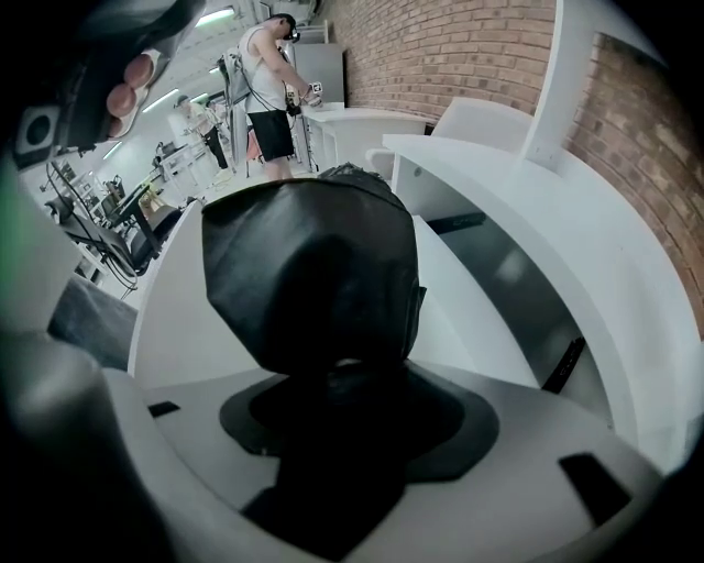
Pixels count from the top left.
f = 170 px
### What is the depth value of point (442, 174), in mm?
It's about 112 mm away.

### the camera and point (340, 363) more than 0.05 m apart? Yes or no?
yes

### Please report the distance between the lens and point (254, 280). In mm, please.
I'd say 62 mm.

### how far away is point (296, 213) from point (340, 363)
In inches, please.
That's roughly 2.9 in.

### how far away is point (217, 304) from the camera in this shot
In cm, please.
Roughly 6.2 cm.

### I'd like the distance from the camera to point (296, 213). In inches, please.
Point (296, 213) sits about 2.4 in away.

